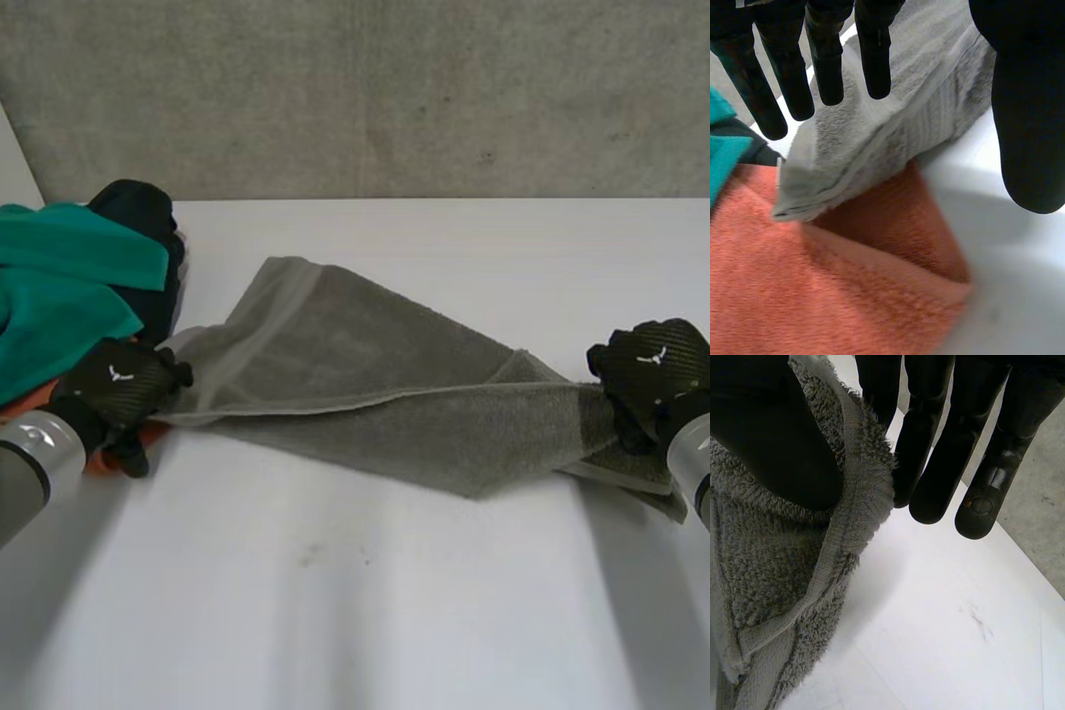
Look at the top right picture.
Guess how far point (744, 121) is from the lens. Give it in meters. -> Maybe 0.580 meters.
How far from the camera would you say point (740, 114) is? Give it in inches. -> That's 22.5 inches.
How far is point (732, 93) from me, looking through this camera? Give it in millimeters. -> 556 millimeters, roughly.
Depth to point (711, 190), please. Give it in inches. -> Roughly 6.4 inches.
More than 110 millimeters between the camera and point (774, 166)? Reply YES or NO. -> YES
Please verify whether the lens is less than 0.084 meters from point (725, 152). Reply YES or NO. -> NO
